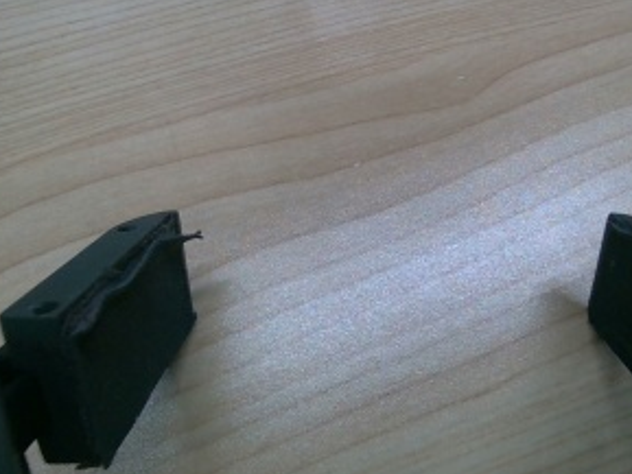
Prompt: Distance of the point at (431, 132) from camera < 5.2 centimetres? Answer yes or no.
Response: No.

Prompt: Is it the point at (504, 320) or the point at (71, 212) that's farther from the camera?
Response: The point at (71, 212).

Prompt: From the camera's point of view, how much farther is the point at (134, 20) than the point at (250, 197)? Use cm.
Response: Approx. 3.2 centimetres.

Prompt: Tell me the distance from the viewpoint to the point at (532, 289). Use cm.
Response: Approx. 10.5 centimetres.

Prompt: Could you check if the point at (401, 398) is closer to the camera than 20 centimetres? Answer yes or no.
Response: Yes.

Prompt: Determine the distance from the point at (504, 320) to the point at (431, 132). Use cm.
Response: Approx. 5.3 centimetres.

